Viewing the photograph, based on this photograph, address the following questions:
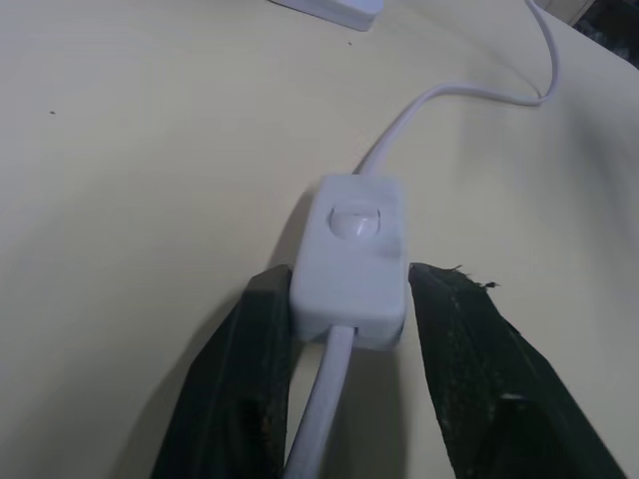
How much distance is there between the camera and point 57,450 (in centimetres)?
7.4

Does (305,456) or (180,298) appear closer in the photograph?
(305,456)

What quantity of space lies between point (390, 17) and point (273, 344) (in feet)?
0.86

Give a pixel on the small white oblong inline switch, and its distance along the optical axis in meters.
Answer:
(351,255), 0.093 meters

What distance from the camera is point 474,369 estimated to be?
6.5 centimetres

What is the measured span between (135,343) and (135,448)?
0.02 metres

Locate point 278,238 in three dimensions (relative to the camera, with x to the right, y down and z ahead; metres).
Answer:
(-0.012, -0.001, 0.117)

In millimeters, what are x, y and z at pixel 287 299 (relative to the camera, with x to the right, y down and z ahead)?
(-7, 13, 86)

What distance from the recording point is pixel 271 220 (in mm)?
121

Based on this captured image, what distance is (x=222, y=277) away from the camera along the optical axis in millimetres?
102

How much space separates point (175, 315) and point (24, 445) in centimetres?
3.6

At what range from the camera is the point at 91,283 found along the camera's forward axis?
9.3 cm

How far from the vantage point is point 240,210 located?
119mm

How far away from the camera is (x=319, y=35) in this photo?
0.692ft

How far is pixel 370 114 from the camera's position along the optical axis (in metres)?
0.18
